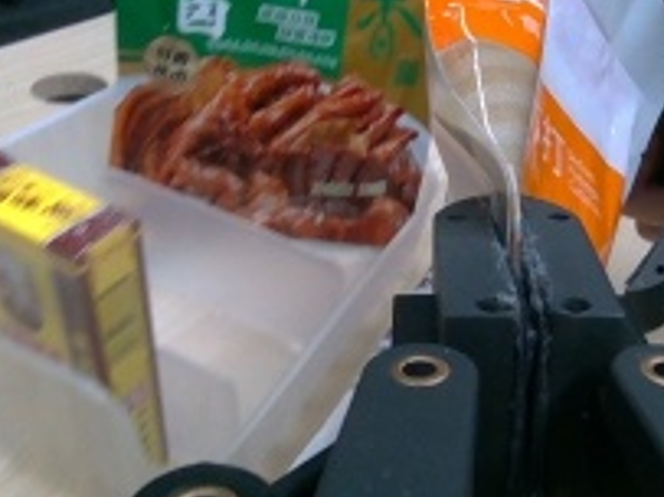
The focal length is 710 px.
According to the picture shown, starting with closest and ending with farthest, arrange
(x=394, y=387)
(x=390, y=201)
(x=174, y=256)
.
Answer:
1. (x=394, y=387)
2. (x=174, y=256)
3. (x=390, y=201)

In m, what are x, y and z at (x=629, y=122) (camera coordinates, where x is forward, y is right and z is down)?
(0.159, 0.070, -0.030)

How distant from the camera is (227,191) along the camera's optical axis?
37.2cm

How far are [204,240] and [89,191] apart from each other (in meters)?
0.06

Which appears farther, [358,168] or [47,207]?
[358,168]

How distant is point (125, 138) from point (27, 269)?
14.6 centimetres

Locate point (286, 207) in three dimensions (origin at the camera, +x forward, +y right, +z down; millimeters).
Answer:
(385, -23, -22)

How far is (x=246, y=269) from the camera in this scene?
0.36 m

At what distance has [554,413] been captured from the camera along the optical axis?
7.9 cm

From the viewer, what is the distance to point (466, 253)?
92 millimetres

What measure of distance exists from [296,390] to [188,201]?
0.345 ft

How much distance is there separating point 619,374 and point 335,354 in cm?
27.2

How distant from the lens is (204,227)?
354 millimetres

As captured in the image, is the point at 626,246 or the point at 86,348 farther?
the point at 626,246

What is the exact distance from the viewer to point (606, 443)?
75 mm

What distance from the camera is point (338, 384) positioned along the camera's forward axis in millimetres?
334

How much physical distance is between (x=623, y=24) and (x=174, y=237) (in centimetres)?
25.1

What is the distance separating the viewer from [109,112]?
0.35 metres

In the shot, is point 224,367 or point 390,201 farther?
point 390,201

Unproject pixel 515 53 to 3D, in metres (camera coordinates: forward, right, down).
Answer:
(0.105, 0.028, -0.030)

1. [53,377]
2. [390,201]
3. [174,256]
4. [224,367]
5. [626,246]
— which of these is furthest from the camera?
[626,246]

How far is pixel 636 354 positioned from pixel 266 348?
0.28 m

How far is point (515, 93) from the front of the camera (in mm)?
103
